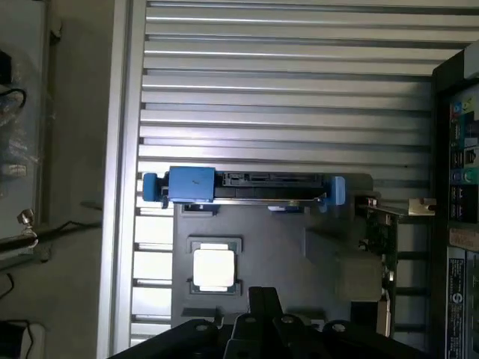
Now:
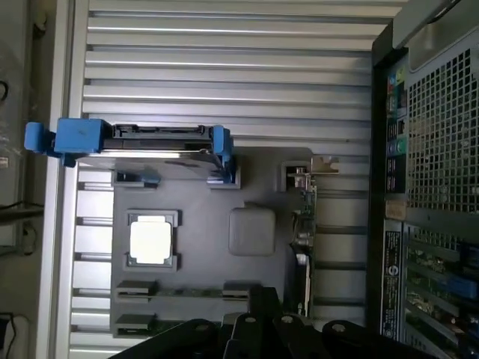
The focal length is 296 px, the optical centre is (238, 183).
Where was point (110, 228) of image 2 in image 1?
[169, 254]
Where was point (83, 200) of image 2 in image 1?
[140, 225]
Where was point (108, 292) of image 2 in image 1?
[167, 318]
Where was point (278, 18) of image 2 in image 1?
[336, 42]
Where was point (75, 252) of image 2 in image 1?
[133, 278]
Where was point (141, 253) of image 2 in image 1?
[204, 281]
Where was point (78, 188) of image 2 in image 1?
[136, 214]
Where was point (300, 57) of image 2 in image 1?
[358, 82]
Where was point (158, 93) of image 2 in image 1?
[216, 118]
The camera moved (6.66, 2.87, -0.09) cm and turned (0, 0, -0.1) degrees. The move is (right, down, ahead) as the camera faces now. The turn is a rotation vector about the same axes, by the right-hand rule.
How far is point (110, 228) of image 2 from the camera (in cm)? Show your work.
Same point in image 1: (169, 254)
Lens distortion: small
With the camera's turn undone = (169, 254) rotated by (0, 0, 0.1) degrees = (169, 254)
Parallax in x = 169 − 110 = 59 px
Pixels from centre = 169 − 238 = -69 px
Depth = (focal length × move right − pixels from centre × move ahead) ÷ parallax = (296 × 6.66 − (-69) × (-0.09)) ÷ 59 = (1971.36 − 6.21) ÷ 59 = 1965.15 ÷ 59 = 33.3 cm
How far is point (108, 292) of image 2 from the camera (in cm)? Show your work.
Same point in image 1: (167, 318)
Lens distortion: small
With the camera's turn undone = (167, 318) rotated by (0, 0, 0.1) degrees = (167, 318)
Parallax in x = 167 − 108 = 59 px
Pixels from centre = 167 − 238 = -71 px
Depth = (focal length × move right − pixels from centre × move ahead) ÷ parallax = (296 × 6.66 − (-71) × (-0.09)) ÷ 59 = (1971.36 − 6.39) ÷ 59 = 1964.97 ÷ 59 = 33.3 cm
